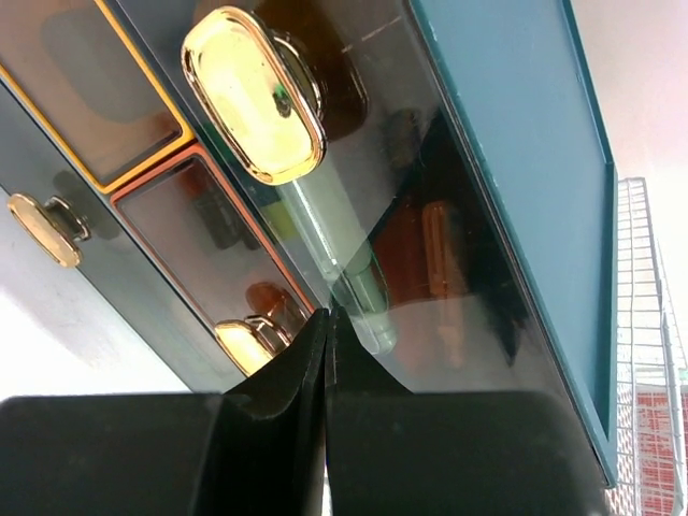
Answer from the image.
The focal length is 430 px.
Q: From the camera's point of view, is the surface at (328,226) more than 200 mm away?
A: no
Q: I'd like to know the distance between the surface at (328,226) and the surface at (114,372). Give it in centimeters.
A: Just about 18.7 cm.
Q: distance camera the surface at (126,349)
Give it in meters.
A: That's 0.250 m.
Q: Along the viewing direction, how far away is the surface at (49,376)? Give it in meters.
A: It's 0.219 m away.
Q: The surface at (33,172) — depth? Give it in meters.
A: The surface at (33,172) sits about 0.187 m away.
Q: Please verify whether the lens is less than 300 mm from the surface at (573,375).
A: yes
